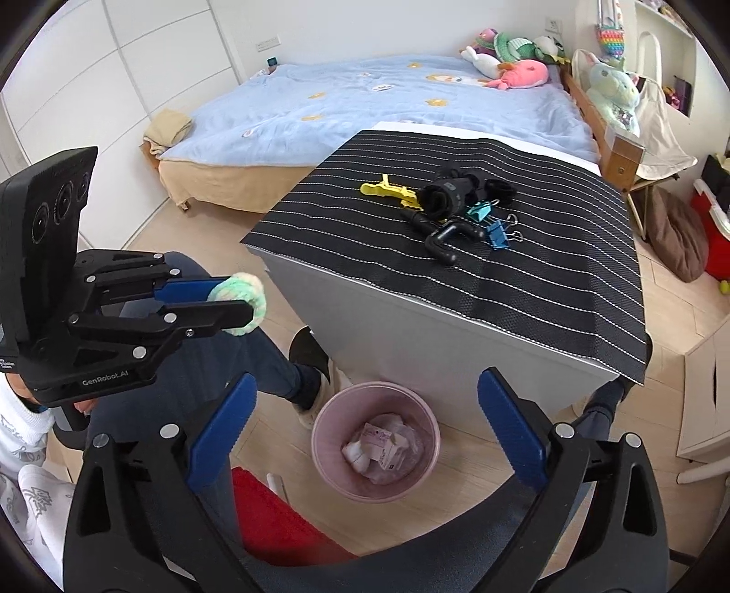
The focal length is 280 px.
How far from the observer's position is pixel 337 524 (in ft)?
1.559

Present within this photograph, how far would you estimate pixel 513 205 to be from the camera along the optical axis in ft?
0.840

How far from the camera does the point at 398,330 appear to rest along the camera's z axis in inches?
10.85

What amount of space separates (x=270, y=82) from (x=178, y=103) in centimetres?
84.4

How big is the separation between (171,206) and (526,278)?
6.788 ft

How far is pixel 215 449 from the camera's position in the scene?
0.230 feet

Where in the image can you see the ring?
(246, 292)

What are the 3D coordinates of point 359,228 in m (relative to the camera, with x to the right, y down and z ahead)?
(-0.005, -0.067, 0.273)

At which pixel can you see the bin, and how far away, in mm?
(327, 421), 462 mm

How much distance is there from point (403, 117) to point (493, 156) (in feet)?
1.198

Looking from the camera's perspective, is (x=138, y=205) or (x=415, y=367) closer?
(x=415, y=367)

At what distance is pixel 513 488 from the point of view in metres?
0.258

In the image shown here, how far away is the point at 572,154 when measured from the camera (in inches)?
13.45

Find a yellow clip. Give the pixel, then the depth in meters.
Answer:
[388, 189], 0.285 meters

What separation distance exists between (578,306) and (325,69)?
178.4 centimetres

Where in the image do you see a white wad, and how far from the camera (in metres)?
(355, 451), 0.539 metres

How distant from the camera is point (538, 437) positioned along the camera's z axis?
0.063 m

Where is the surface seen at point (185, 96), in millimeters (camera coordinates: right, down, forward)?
(-1343, -1497, 1380)

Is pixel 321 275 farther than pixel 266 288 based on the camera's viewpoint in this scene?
No

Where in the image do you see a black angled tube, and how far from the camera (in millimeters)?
(435, 244), 224 millimeters

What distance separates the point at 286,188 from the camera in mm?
750

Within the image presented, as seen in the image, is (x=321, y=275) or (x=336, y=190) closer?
(x=321, y=275)

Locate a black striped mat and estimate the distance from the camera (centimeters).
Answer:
(547,283), 19.7 centimeters
